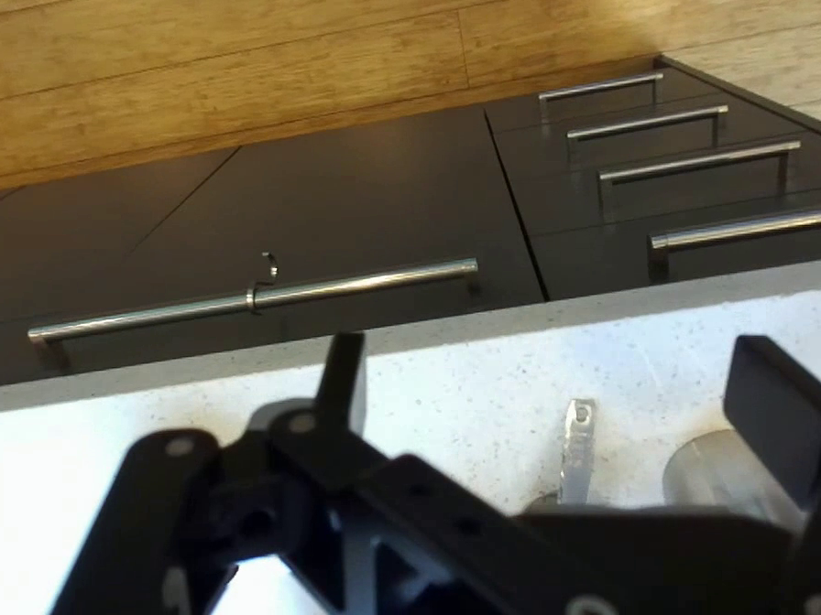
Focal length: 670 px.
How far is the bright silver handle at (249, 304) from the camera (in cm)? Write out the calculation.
True size ≈ 33.2 cm
Opposite edges: (35, 347), (477, 260)
Size in the image = √((477 − 35)² + (347 − 260)²) = 450 px
Distance = focal length × true size / size in the image = 670 × 33.2 / 450 = 49.4 cm
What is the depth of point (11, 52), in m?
1.243
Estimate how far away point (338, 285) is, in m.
0.476
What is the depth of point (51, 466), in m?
0.454
